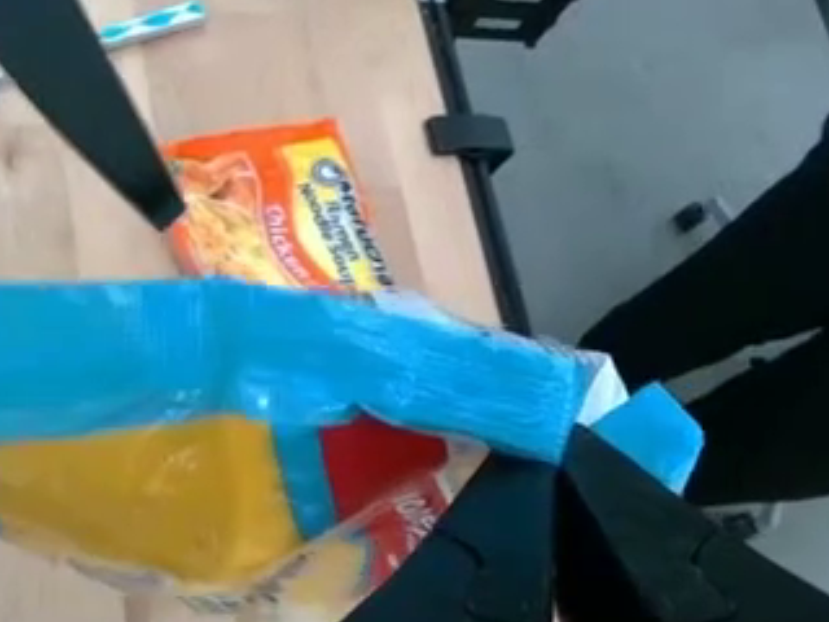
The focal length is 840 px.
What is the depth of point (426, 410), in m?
0.092
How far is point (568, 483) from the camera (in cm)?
8.7
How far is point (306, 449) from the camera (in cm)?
9.6
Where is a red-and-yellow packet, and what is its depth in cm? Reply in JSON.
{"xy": [273, 229], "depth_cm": 43.5}
